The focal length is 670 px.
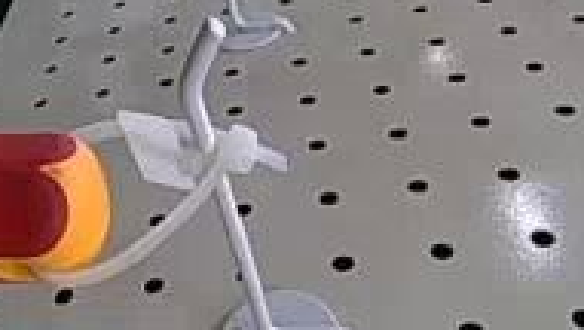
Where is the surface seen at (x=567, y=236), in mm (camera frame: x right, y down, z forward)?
(81, 22, 212)

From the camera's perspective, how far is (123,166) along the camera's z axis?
0.842ft

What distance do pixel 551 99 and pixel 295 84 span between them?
0.324 ft

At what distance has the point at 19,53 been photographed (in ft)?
1.117

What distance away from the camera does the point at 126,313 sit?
19.9 cm

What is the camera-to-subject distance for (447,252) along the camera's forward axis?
0.699 ft

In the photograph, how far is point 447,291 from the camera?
198mm

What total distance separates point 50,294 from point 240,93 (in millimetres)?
123

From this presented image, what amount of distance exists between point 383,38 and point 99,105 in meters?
0.132

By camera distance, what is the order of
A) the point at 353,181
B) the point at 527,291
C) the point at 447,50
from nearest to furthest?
the point at 527,291
the point at 353,181
the point at 447,50

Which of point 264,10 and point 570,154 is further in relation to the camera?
point 264,10

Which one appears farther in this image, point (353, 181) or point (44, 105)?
point (44, 105)

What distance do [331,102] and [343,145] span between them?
0.029 meters

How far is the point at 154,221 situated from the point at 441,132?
110mm

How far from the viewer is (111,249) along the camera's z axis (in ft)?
0.727

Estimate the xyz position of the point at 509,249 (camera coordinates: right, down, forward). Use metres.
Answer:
(0.064, 0.026, 0.210)

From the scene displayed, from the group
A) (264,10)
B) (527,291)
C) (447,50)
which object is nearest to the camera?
(527,291)

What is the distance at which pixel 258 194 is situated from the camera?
23.7 cm

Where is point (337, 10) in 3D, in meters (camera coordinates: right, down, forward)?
(0.021, -0.075, 0.337)

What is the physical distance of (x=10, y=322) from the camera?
7.83 inches

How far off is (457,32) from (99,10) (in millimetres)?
192

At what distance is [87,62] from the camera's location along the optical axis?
0.324m

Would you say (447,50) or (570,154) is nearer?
(570,154)
